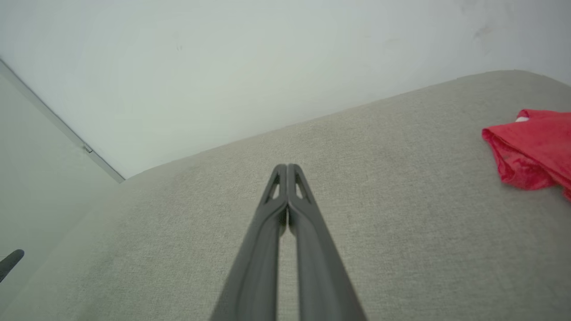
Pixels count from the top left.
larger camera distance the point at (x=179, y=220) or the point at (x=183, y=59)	point at (x=183, y=59)
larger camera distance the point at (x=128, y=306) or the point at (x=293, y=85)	point at (x=293, y=85)
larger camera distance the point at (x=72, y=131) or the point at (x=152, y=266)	point at (x=72, y=131)
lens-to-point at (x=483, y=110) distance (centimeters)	31
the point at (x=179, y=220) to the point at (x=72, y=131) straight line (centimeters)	90
